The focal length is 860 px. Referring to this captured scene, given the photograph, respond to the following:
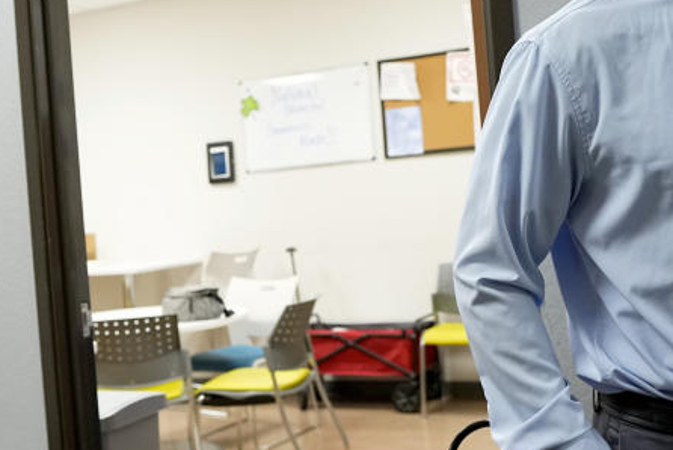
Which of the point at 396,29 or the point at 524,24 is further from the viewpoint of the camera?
the point at 396,29

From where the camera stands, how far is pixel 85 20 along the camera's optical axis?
272 inches

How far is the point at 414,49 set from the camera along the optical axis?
18.4ft

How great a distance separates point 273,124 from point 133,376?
2671 mm

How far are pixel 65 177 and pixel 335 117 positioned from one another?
156 inches

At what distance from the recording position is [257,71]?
20.2 ft

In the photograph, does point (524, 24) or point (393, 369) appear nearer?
point (524, 24)

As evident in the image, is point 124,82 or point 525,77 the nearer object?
point 525,77

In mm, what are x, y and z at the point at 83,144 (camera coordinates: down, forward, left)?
(-646, 7017, 1964)

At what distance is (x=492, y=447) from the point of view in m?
4.22

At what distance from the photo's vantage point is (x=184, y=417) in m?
5.70

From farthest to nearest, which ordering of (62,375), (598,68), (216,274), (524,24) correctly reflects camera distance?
(216,274)
(62,375)
(524,24)
(598,68)

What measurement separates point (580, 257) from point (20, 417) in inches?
57.5

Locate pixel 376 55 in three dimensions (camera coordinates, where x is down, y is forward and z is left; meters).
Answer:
(-1.14, 5.74, -0.27)

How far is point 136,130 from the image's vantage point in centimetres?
670

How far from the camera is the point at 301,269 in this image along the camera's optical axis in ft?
19.8

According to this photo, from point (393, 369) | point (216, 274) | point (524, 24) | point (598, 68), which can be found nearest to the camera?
point (598, 68)

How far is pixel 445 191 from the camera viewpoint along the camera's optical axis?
218 inches

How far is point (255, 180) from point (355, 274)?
1007 millimetres

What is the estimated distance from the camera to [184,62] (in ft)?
21.2

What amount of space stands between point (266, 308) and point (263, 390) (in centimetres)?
139

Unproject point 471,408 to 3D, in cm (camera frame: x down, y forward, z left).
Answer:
(111, 521, -83)

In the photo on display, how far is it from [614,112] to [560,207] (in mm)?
130
